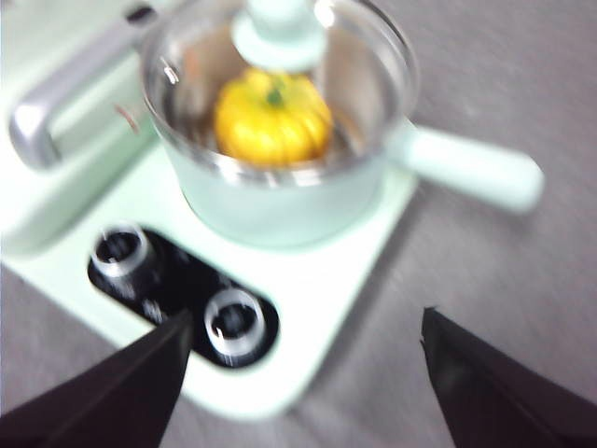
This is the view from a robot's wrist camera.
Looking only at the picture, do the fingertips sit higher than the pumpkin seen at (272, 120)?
no
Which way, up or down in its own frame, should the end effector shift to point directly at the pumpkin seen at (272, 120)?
up
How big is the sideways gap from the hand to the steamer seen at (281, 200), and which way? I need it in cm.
left by 1.4 centimetres
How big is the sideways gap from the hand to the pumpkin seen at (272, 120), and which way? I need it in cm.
left by 2.2 centimetres
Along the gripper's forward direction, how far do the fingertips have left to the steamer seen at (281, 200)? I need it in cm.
roughly 11.1 centimetres
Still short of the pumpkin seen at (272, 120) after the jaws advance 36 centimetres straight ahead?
no
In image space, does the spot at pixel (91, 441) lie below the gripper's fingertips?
yes
